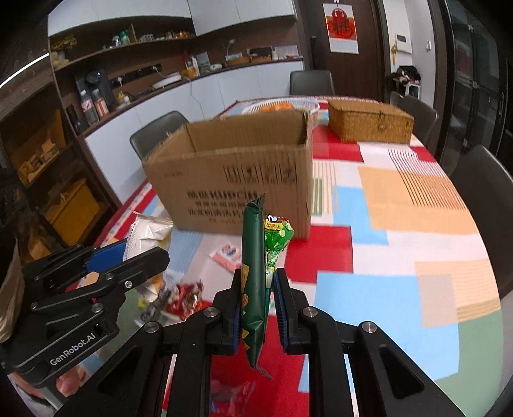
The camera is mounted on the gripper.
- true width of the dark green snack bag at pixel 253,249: 0.01 m.
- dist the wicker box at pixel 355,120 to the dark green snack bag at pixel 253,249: 0.52 m.
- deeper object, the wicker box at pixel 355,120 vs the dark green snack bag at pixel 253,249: The wicker box.
